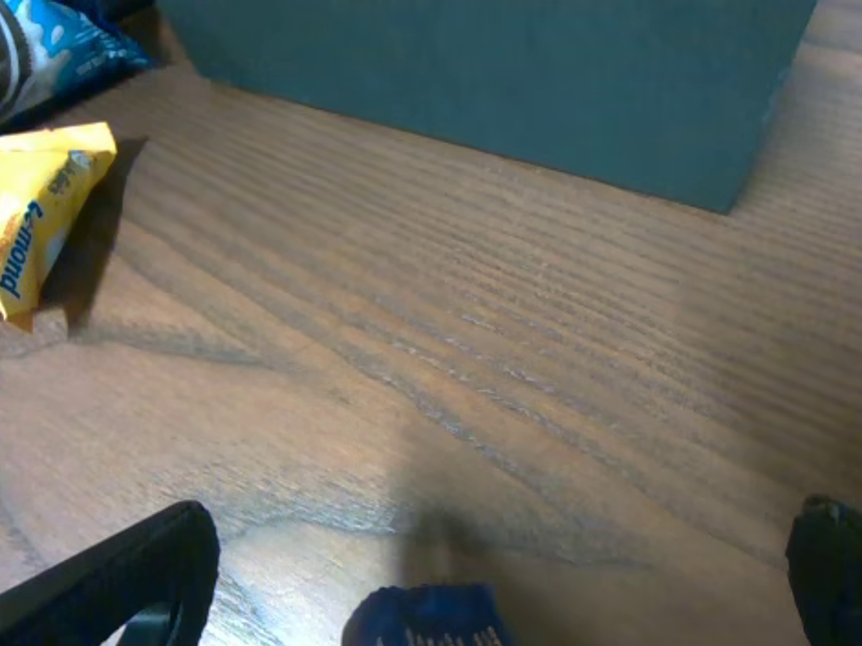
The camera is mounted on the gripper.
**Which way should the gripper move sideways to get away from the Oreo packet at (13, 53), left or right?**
right

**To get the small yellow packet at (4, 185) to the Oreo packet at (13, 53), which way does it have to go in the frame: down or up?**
up

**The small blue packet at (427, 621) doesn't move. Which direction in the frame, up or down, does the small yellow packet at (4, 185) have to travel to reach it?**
down

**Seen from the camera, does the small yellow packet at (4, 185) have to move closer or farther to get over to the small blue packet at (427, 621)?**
closer

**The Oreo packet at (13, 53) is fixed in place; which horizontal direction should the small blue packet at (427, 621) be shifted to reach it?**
left

